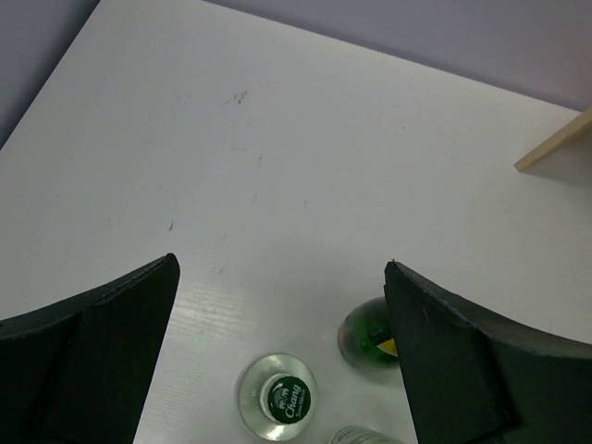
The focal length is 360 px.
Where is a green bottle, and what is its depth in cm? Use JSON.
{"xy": [364, 338], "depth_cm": 32.4}
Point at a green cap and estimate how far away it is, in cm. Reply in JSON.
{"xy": [289, 400], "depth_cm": 21.8}
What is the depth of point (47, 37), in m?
0.479
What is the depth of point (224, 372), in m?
0.372
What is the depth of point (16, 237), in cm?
39.0
